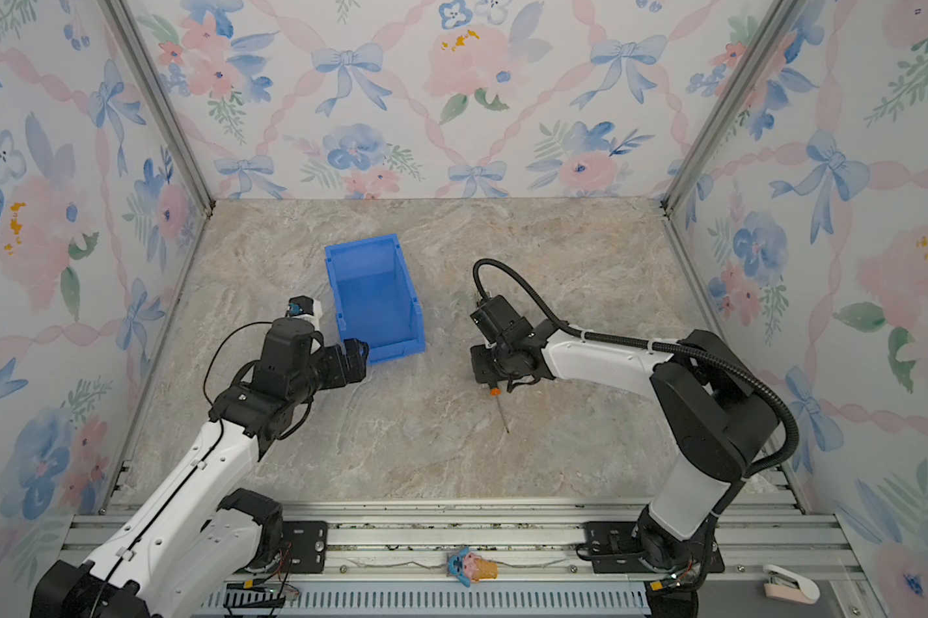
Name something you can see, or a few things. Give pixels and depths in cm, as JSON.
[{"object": "white pink stapler", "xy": [780, 583], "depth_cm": 71.0}, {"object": "ice cream cone toy", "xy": [469, 568], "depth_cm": 71.1}]
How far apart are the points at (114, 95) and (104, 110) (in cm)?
4.3
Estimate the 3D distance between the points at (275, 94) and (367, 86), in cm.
19.8
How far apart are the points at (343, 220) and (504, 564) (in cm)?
77.6
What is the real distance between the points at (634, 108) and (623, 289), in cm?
39.4
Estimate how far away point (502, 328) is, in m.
0.74
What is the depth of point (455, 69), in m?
0.98
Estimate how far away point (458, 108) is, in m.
1.06
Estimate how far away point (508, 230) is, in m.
1.17
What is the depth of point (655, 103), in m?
1.04
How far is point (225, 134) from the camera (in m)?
1.10
